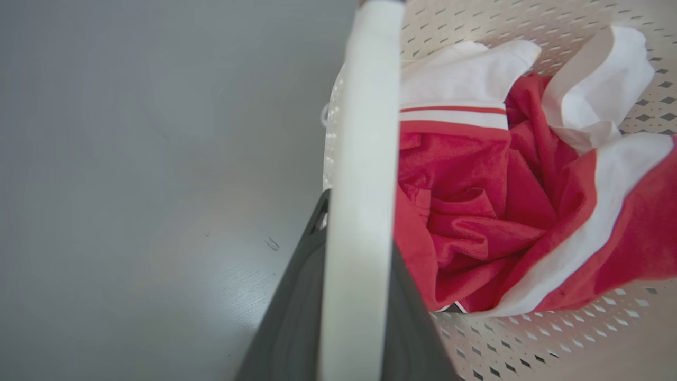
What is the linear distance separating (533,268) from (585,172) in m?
0.06

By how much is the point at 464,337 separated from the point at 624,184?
0.415 ft

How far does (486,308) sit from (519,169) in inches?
3.45

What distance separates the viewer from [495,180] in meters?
0.15

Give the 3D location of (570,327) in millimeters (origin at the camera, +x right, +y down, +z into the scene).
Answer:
(153, 95, 163)

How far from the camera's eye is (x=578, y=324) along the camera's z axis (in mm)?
164

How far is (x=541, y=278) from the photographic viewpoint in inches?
5.47

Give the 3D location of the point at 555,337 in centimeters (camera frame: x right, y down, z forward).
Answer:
(13.8, 9.9, 15.7)

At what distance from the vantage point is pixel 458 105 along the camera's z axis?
14.7 centimetres

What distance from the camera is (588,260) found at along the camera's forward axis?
5.53 inches

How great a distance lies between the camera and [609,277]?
0.494ft

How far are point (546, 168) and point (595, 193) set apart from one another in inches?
1.70

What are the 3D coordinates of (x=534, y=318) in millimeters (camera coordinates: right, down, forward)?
(132, 91, 168)

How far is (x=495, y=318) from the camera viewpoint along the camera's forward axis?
168 millimetres

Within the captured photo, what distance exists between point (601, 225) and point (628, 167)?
0.114ft

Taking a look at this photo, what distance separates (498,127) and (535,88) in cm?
5.9

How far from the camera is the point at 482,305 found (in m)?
0.16

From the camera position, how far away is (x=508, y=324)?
16.6cm
